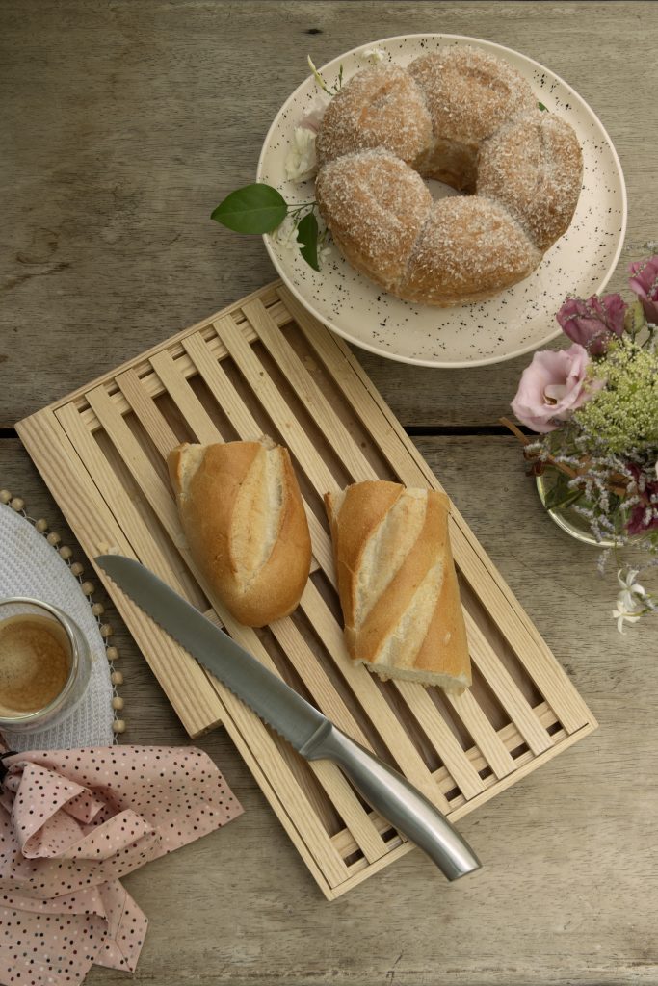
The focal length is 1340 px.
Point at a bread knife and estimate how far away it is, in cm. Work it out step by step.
Location: (296, 717)
Endpoints: (100, 556), (477, 869)
Size in the image = sqrt((477 - 100)**2 + (869 - 556)**2) = 490 px
Actual size ~ 32.9 cm
Distance = focal length * actual size / size in the image = 1340 * 32.9 / 490 = 90.0 cm
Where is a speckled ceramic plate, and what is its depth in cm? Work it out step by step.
Location: (464, 322)
Endpoints: (266, 245), (624, 227)
Size in the image = sqrt((624 - 266)**2 + (245 - 227)**2) = 358 px
Actual size ~ 25.1 cm
Distance = focal length * actual size / size in the image = 1340 * 25.1 / 358 = 93.9 cm
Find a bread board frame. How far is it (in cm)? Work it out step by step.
Location: (302, 647)
Endpoints: (140, 356), (470, 810)
Size in the image = sqrt((470 - 140)**2 + (810 - 356)**2) = 561 px
Actual size ~ 39.4 cm
Distance = focal length * actual size / size in the image = 1340 * 39.4 / 561 = 94.1 cm
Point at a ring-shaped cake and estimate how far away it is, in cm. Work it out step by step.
Location: (452, 150)
Endpoints: (316, 146), (574, 207)
Size in the image = sqrt((574 - 316)**2 + (207 - 146)**2) = 265 px
Actual size ~ 17.7 cm
Distance = focal length * actual size / size in the image = 1340 * 17.7 / 265 = 89.5 cm
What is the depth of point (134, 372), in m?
0.959
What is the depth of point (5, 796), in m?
0.890
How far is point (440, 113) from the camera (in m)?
0.906
